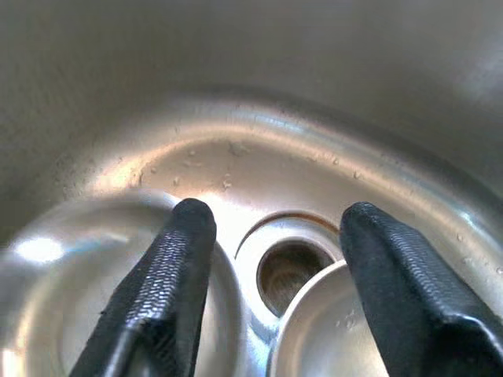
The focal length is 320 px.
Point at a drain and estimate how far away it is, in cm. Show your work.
Position in the image: (291, 262)
Edge pixels: (261, 297), (311, 244)
Size in pixels = sqrt((311 - 261)^2 + (297 - 244)^2) = 73 px
True size: about 6.4 cm
Distance from the camera = focal length * true size / size in pixels = 320 * 6.4 / 73 = 28.1 cm
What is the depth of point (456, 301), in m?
0.056
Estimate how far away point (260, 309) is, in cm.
25.2
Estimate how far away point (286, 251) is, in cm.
28.0
